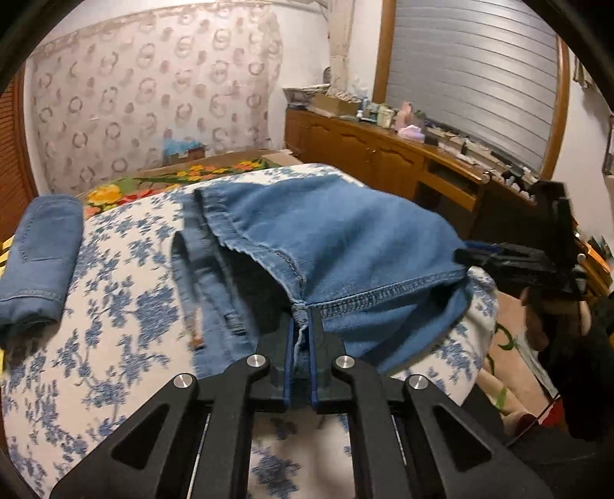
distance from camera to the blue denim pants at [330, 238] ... 0.179 meters.
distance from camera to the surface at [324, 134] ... 1.635 meters.
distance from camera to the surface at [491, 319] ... 0.213 meters.
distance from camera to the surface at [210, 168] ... 1.158 meters.
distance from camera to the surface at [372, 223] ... 0.217 meters.
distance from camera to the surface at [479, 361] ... 0.176 meters.
